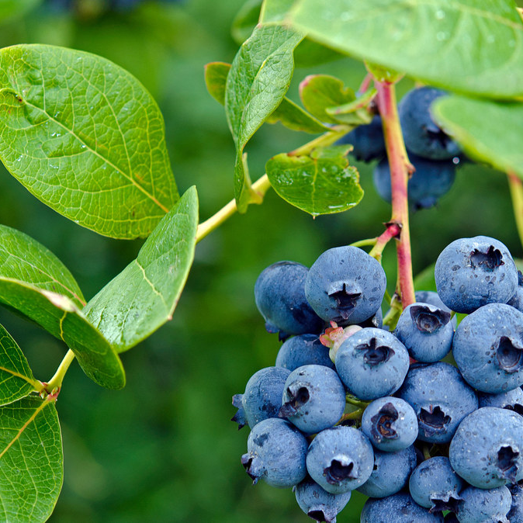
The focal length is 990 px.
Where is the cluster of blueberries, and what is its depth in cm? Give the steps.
Location: (418, 150)
Opposite edges: (379, 116), (442, 195)
Span in the image = √((442 - 379)² + (195 - 116)²) = 101 px
Actual span ≈ 2.1 cm
Distance from the camera = focal length · actual span / span in the image = 990 · 2.1 / 101 = 20.6 cm
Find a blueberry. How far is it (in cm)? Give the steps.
Location: (496, 348)
Opposite edges: (489, 393), (502, 303)
Span in the image = √((502 - 489)² + (393 - 303)²) = 91 px
Actual span ≈ 1.4 cm
Distance from the camera = focal length · actual span / span in the image = 990 · 1.4 / 91 = 15.2 cm
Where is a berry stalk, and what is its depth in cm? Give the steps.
Location: (398, 185)
Opposite edges: (388, 81), (407, 305)
Span in the image = √((407 - 388)² + (305 - 81)²) = 225 px
Actual span ≈ 4.1 cm
Distance from the camera = focal length · actual span / span in the image = 990 · 4.1 / 225 = 18.0 cm
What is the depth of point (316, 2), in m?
0.124
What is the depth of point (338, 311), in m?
0.160
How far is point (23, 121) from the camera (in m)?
0.173
